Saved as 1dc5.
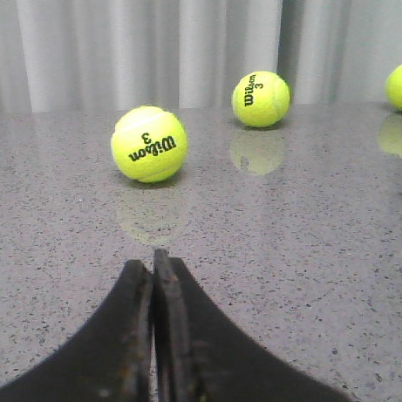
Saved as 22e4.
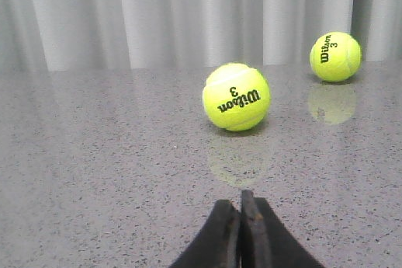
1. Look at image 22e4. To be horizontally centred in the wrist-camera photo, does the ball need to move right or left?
Left
